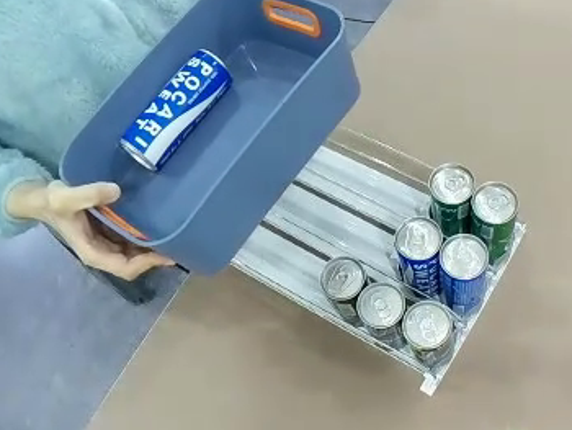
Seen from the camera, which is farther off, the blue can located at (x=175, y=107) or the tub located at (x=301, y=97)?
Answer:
The blue can, it's more distant.
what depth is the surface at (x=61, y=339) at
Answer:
I'd estimate 74.2 inches.
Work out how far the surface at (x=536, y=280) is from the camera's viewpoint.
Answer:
Around 27.3 inches.
